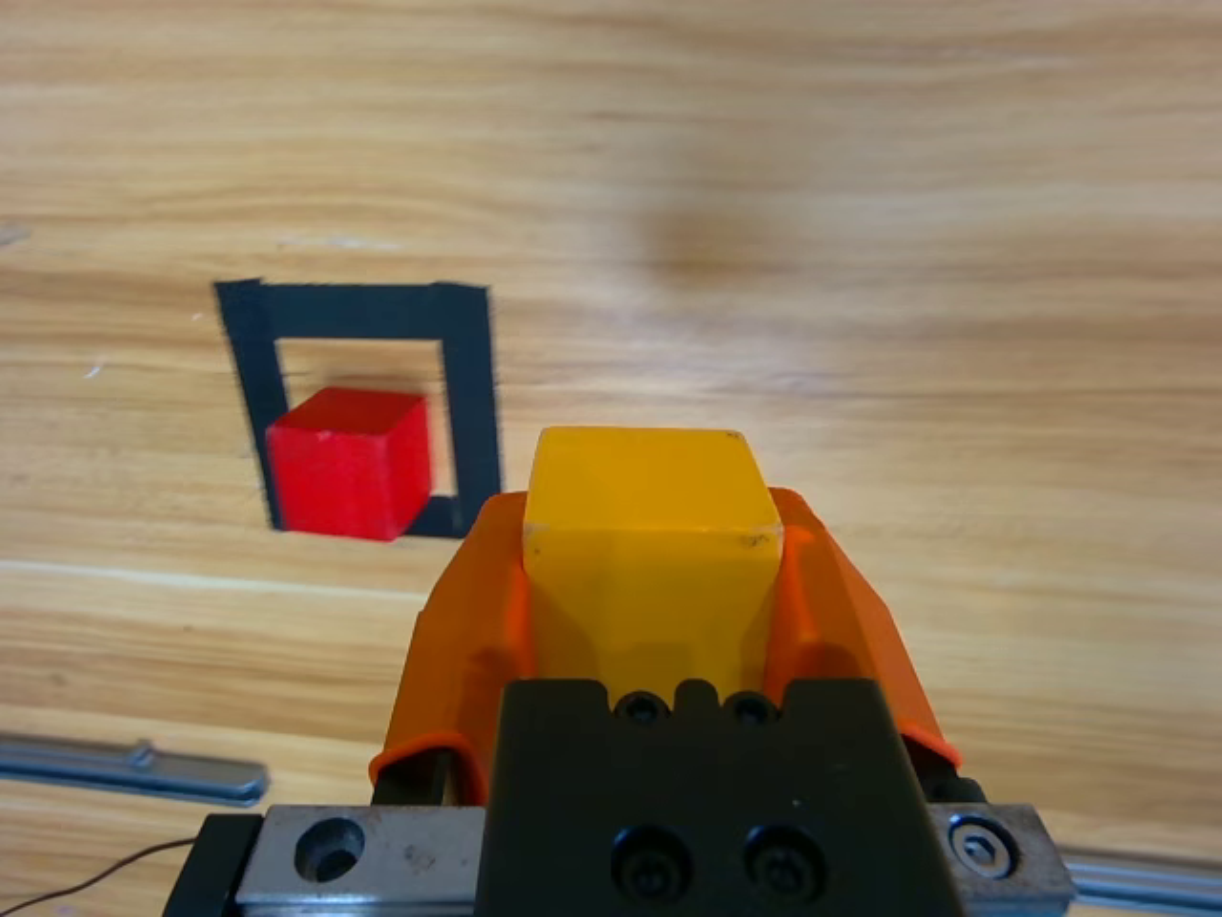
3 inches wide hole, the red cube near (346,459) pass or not yes
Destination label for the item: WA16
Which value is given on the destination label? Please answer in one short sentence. The destination label gives the value WA16.
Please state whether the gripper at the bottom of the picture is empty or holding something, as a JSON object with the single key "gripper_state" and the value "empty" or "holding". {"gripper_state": "holding"}
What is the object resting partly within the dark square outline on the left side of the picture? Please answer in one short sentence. It is a red cube.
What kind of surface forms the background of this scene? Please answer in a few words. A light wood-grain surface
